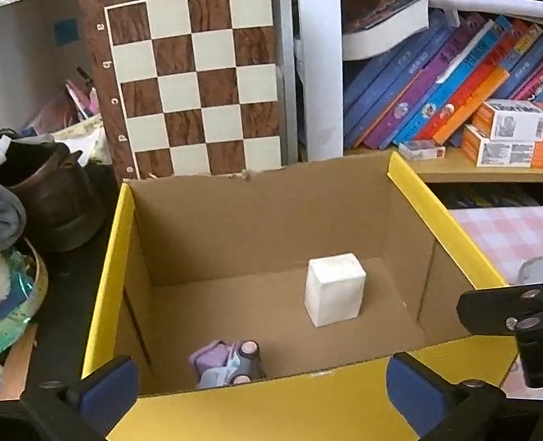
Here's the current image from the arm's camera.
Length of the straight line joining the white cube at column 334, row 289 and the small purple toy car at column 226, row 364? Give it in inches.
About 4.2 inches
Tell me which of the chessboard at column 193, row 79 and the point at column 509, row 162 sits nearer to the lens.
The chessboard at column 193, row 79
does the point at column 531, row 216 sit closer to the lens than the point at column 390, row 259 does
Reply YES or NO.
NO
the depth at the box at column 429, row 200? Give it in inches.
About 12.3 inches
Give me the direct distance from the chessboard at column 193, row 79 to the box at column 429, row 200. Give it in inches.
About 8.0 inches
